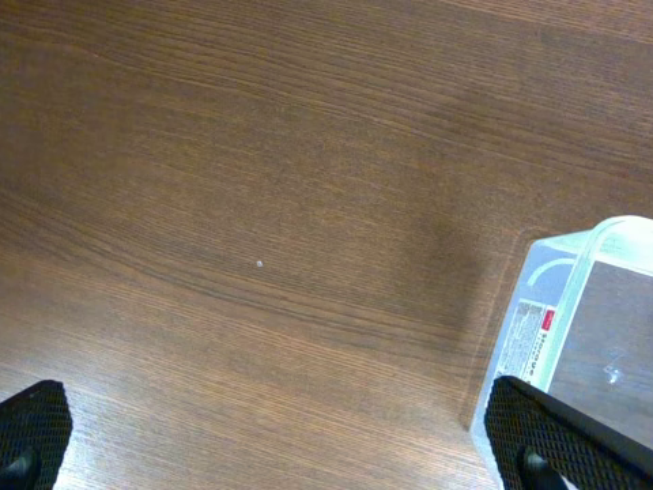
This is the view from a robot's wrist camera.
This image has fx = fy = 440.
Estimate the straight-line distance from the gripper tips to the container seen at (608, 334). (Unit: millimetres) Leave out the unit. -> 337
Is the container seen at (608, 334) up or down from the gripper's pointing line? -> down
